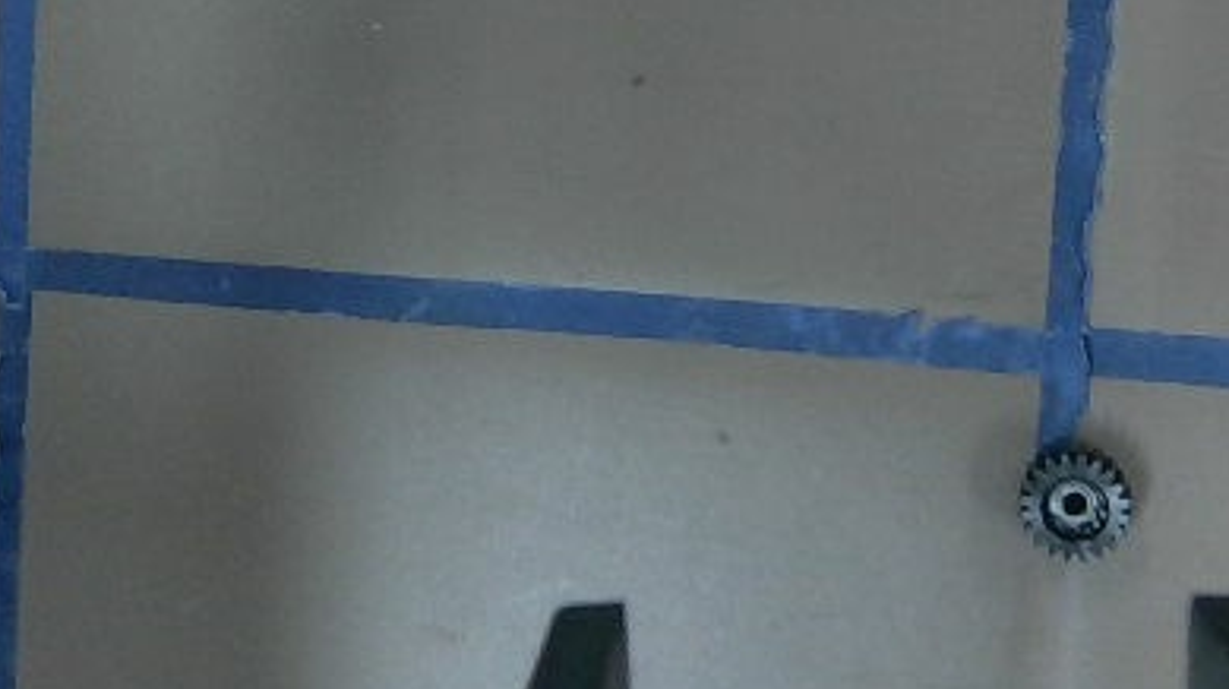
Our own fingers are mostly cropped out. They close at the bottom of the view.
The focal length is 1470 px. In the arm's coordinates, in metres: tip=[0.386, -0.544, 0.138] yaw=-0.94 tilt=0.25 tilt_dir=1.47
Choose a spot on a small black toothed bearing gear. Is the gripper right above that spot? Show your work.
Small black toothed bearing gear: pixel (1075, 491)
Where the gripper would land: (989, 462)
Gap right in the image ≈ 0.017 m
Gap up in the image ≈ -0.005 m
Image right, in the arm's axes = (cos(yaw), sin(yaw)) = (cos(-0.94), sin(-0.94)) = (0.590, -0.808)
Image up, in the arm's axes = (-sin(yaw), cos(yaw)) = (0.808, 0.590)
Move = gap right · image right + gap up · image up = 0.017 · (0.590, -0.808) + (-0.005) · (0.808, 0.590) = (0.006, -0.017) m
Goal = tip + move = (0.386, -0.544) + (0.006, -0.017) = (0.392, -0.561) m
Length of the move = √(0.006² + (-0.017)²) = 0.018 m
Lined up (within 0.02 m)? 0.018 < 0.02, so yes
